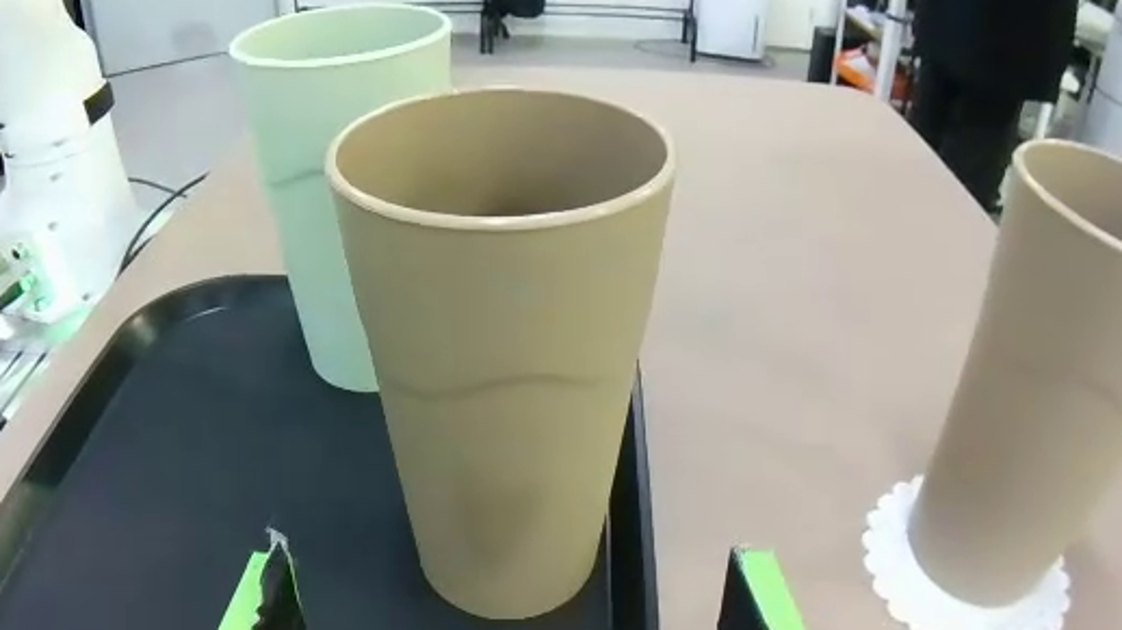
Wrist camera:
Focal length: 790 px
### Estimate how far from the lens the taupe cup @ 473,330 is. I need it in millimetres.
It's about 172 mm away.

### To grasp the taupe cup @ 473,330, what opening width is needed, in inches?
Something like 3 in.

